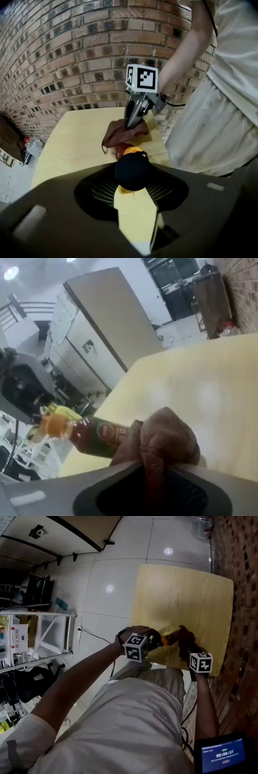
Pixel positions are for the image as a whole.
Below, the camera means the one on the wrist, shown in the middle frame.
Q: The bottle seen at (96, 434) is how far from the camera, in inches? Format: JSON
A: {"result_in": 5.7}
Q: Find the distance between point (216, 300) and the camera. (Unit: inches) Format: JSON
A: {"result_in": 43.4}
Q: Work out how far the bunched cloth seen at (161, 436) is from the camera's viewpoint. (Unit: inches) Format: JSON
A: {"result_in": 3.7}
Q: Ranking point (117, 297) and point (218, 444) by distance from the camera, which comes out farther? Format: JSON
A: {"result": "point (117, 297)"}
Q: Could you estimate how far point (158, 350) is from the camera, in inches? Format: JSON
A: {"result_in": 81.1}
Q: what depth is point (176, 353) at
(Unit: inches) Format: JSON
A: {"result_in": 16.6}
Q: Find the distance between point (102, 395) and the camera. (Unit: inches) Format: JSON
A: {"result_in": 111.2}
